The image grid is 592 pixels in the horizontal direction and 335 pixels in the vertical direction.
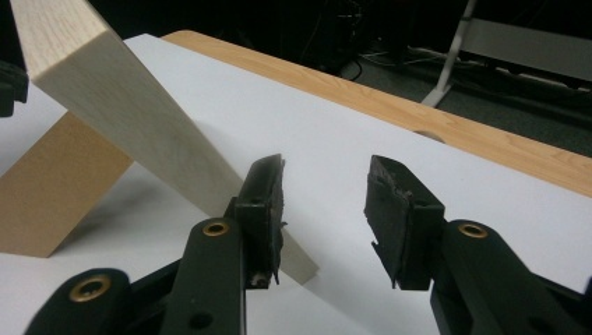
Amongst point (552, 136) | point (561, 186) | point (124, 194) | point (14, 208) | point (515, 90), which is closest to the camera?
point (14, 208)

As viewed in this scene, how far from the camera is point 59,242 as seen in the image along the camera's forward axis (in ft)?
0.749

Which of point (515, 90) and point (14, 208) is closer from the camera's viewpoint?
point (14, 208)

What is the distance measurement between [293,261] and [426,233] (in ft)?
0.435

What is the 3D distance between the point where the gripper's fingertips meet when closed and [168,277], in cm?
6.2

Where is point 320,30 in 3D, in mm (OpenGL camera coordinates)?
(125, 690, -1524)

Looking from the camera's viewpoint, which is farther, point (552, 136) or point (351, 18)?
point (351, 18)

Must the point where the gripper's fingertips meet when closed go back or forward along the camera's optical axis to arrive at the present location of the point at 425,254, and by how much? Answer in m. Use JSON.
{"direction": "back", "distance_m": 0.037}

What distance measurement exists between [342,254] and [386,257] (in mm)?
159

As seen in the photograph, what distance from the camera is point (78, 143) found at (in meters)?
0.197

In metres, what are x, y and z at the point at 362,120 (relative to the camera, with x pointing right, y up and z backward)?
(0.082, 0.057, -0.374)

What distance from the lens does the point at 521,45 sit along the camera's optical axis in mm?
1336

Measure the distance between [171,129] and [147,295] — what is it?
1.77 inches

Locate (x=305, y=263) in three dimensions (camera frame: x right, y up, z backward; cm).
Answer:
(0.6, -6.5, -20.4)

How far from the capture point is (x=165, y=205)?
0.275 metres

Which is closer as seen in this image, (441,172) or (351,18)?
(441,172)

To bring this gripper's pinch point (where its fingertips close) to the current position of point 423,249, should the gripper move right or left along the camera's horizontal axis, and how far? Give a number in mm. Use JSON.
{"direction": "right", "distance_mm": 23}

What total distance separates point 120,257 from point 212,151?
18.9cm

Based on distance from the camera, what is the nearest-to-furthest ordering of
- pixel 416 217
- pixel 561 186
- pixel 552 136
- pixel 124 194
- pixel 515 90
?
pixel 416 217 < pixel 124 194 < pixel 561 186 < pixel 552 136 < pixel 515 90

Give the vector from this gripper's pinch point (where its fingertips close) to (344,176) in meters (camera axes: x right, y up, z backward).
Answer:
(0.040, -0.003, -0.192)

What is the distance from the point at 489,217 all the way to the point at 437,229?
0.240 metres

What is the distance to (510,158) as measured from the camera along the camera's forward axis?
355mm

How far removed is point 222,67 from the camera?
18.72 inches

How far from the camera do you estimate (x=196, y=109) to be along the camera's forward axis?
390 mm

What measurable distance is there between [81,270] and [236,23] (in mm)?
1553

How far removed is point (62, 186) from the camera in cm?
20.7

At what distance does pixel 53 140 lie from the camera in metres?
0.193
